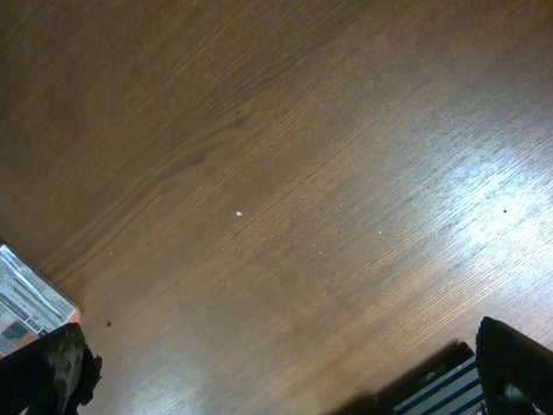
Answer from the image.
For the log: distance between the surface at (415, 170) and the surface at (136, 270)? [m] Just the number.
0.281
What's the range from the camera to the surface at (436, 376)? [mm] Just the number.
406
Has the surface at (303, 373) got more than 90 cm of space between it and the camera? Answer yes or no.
No
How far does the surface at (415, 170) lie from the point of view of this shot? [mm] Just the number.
345
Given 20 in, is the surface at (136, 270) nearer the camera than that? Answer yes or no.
Yes
